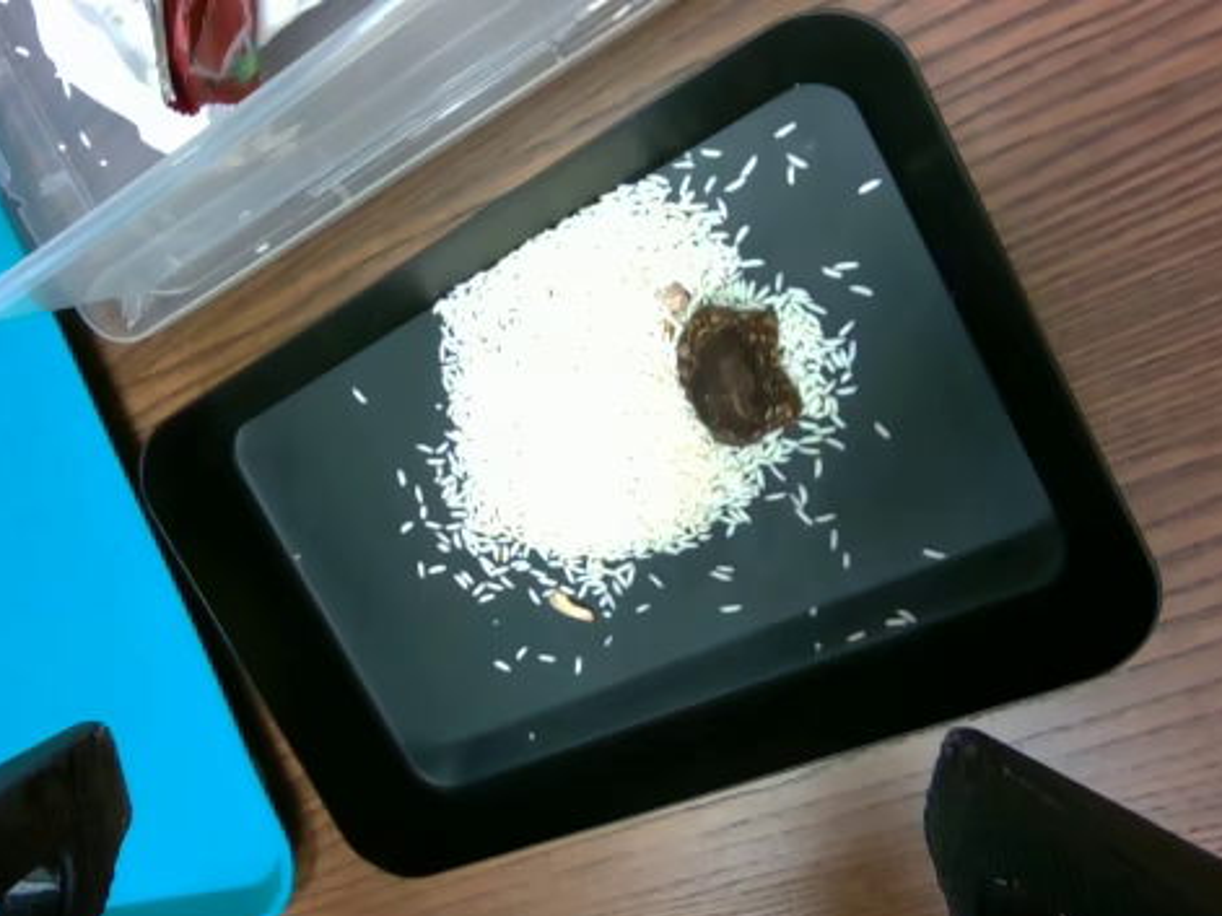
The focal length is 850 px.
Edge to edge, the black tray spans 0.278 m.
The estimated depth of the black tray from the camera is 0.331 m.
